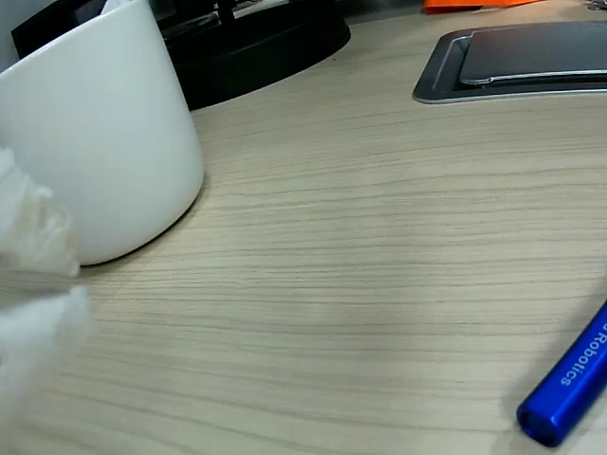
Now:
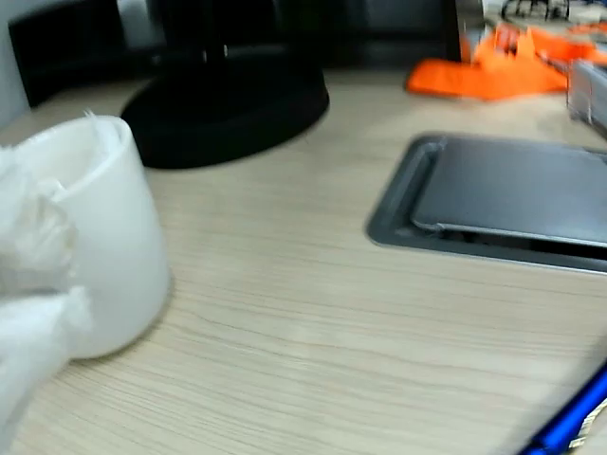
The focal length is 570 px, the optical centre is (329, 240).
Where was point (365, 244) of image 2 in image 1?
[417, 105]
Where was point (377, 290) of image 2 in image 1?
[443, 131]
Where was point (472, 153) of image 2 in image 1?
[505, 34]
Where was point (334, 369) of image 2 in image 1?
[414, 197]
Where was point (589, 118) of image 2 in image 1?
[606, 3]
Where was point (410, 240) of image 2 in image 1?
[463, 94]
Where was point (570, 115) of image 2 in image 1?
[587, 6]
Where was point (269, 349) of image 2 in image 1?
[332, 198]
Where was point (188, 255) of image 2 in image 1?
[222, 155]
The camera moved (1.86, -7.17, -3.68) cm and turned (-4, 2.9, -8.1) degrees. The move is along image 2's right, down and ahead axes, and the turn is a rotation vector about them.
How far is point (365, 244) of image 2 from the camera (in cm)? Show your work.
In image 1: (417, 105)
Lens distortion: small
Without the rotation = (417, 105) rotated by (4, -2.9, 8.1) degrees = (410, 75)
Disparity in y = 75 - 244 = -169 px
Pixels from centre = 75 - 240 = -165 px
Depth = (focal length * move down - pixels from centre * move ahead) / disparity = (570 * (-7.17) - (-165) * (-3.68)) / (-169) = (-4086.9 - 607.2) / (-169) = -4694.1 / (-169) = 27.8 cm
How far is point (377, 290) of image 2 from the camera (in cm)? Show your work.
In image 1: (443, 131)
Lens distortion: small
Without the rotation = (443, 131) rotated by (4, -2.9, 8.1) degrees = (432, 106)
Disparity in y = 106 - 290 = -184 px
Pixels from centre = 106 - 240 = -134 px
Depth = (focal length * move down - pixels from centre * move ahead) / disparity = (570 * (-7.17) - (-134) * (-3.68)) / (-184) = (-4086.9 - 493.12) / (-184) = -4580.02 / (-184) = 24.9 cm
